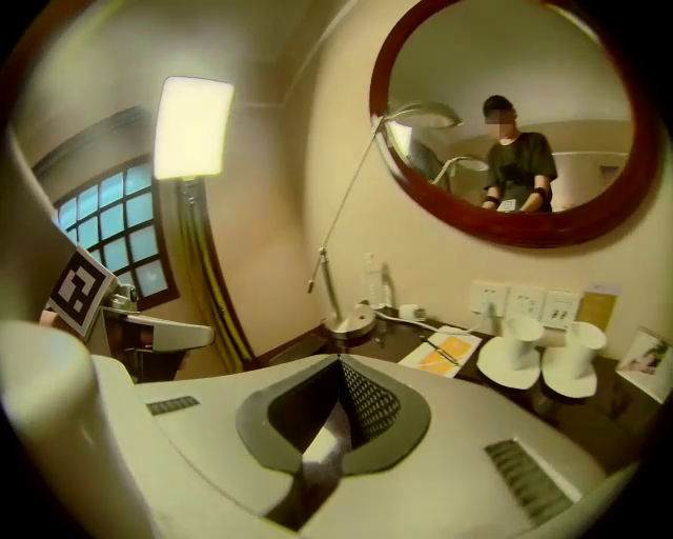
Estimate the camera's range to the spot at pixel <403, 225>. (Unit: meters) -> Approx. 0.483 m.
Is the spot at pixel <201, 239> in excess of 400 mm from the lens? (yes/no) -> Yes.
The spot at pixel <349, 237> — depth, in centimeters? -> Approx. 71.3 cm.
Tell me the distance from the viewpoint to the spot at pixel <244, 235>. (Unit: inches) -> Approx. 35.3 in.
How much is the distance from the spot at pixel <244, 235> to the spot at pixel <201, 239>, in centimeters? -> Approx. 26.0 cm.
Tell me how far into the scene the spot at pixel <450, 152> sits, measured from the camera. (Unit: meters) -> Approx. 0.289 m.
